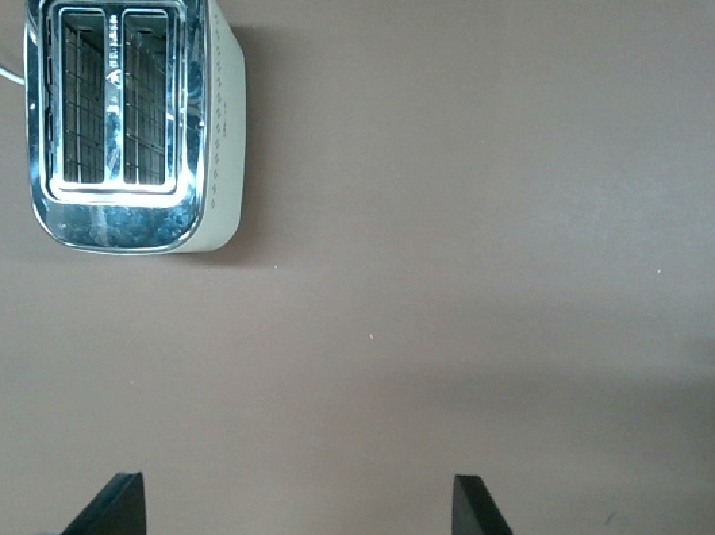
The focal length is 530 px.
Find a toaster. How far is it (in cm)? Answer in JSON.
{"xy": [135, 72], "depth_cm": 45.3}
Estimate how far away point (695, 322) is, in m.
0.616
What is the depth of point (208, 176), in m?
0.445
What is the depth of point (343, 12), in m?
0.586
